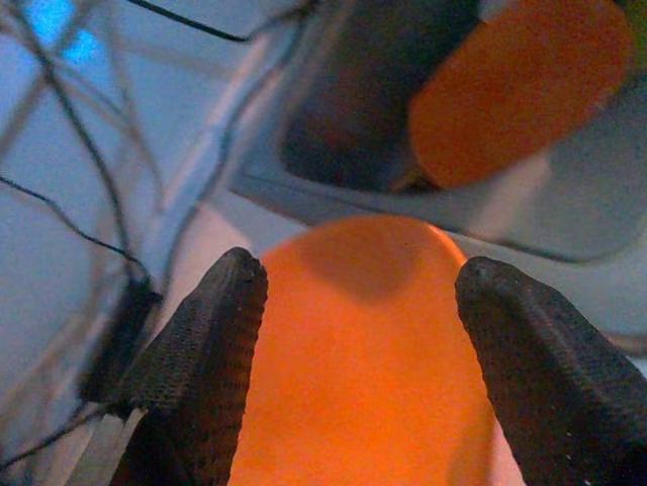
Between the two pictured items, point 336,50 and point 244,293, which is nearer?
point 244,293

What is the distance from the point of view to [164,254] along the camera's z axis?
1.695 feet

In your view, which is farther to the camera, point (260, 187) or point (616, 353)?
point (260, 187)

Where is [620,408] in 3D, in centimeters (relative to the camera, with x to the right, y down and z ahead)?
(4.0, 2.2, 5.6)

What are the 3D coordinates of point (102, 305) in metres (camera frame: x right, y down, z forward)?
(-0.275, 0.072, 0.502)

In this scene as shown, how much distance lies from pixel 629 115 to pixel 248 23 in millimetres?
474

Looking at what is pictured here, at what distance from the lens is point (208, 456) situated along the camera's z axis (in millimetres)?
66

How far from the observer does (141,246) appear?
1.670ft

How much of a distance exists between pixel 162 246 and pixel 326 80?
28.6 centimetres

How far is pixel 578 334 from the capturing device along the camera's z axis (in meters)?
0.067

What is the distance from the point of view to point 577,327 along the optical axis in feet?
0.224

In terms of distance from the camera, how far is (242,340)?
8.2 cm

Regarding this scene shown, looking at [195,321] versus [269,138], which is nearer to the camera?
[195,321]

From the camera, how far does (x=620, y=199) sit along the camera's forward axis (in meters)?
0.134

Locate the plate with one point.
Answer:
(354, 344)

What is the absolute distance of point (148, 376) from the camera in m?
0.061

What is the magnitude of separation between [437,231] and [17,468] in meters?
0.582
